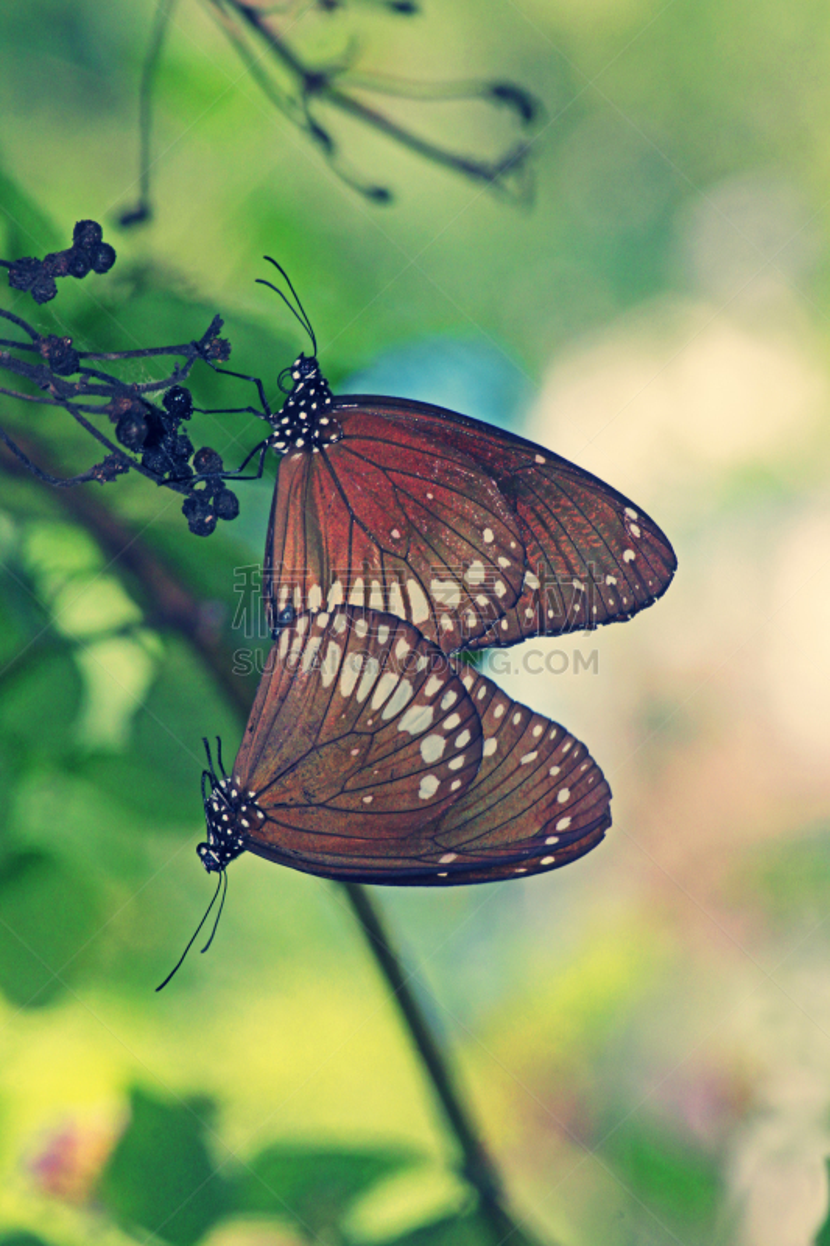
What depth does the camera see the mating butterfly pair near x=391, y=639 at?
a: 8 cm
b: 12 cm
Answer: b
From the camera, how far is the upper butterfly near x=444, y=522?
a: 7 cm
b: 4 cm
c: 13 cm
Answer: c
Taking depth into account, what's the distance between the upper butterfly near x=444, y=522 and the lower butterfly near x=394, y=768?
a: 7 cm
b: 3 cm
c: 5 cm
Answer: b
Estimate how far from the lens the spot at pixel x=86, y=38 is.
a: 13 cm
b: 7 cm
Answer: a
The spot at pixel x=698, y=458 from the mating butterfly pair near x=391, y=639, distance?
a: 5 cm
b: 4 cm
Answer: a
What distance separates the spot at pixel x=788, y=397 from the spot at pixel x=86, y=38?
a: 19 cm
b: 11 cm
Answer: b
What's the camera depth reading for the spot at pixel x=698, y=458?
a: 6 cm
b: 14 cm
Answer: b
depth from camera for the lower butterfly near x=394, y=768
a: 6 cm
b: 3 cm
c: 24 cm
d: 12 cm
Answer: d
